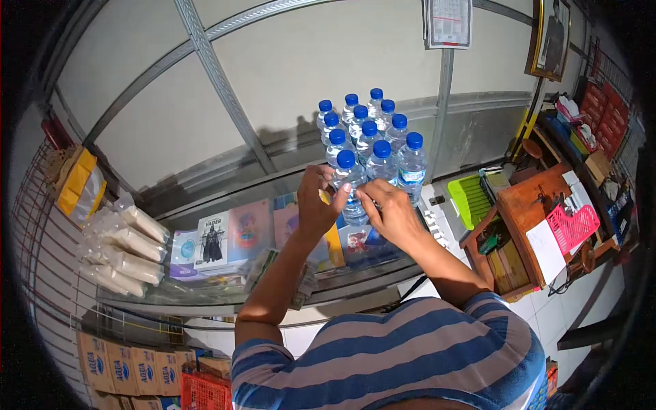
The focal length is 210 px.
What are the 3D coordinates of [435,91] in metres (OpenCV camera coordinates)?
(0.650, -0.644, 1.068)

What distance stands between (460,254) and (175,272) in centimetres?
181.7

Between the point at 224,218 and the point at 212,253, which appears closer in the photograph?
the point at 212,253

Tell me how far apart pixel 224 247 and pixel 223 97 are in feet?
2.483

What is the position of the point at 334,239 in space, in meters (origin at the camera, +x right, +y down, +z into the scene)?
(0.012, 0.130, 0.619)

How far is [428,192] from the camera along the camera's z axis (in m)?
1.774

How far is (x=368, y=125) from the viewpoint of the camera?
0.396 meters

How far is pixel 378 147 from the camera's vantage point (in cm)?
35.9

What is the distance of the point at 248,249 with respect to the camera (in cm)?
61.4

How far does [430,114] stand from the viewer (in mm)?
1175

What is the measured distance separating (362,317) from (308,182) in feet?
0.852

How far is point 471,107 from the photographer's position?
116.6 cm

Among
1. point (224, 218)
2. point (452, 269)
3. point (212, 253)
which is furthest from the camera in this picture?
point (224, 218)

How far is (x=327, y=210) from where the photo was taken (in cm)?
35.2

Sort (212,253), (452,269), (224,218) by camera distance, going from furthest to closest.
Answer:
1. (224,218)
2. (212,253)
3. (452,269)

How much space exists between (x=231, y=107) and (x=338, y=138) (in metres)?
0.850

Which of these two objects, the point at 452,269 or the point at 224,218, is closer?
the point at 452,269

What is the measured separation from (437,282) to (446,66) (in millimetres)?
1183

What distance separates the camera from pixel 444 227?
5.021 feet

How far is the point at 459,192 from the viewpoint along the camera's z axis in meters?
1.314

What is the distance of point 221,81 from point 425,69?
112.5 centimetres

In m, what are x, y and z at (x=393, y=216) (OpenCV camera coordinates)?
(0.097, 0.032, 0.314)
